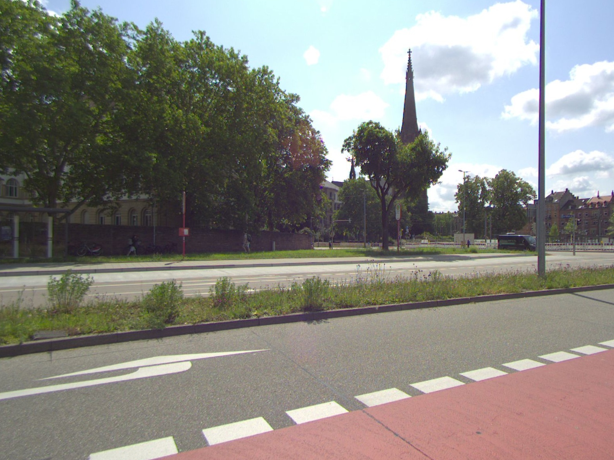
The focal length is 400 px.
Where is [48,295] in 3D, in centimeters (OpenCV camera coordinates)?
(-413, 101, 651)

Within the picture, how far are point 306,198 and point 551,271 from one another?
109 ft

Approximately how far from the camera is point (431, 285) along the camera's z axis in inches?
354

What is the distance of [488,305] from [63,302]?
7.78m

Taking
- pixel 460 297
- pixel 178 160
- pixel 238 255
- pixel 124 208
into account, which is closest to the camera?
pixel 460 297

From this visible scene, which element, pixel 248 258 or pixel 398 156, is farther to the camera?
pixel 398 156

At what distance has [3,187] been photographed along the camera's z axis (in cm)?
5823

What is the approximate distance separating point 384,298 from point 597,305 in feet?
14.8

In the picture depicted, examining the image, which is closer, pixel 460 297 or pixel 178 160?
pixel 460 297

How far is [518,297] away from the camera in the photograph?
907 cm

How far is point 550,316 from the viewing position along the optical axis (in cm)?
708

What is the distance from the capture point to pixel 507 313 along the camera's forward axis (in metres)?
7.29

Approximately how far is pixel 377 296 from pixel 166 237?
1200 inches

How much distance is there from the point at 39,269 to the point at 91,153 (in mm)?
12395

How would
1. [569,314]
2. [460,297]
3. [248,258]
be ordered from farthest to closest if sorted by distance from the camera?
[248,258] → [460,297] → [569,314]

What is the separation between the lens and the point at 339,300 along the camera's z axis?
25.0 ft

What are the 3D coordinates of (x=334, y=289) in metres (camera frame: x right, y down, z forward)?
(0.61, 1.26, 8.73)

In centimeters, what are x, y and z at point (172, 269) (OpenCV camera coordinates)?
(-590, 167, 1775)

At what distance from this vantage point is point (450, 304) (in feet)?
26.4

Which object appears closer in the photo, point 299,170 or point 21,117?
point 21,117

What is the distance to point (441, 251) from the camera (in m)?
29.9

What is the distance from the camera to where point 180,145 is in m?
29.2

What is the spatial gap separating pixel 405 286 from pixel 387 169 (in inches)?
1068
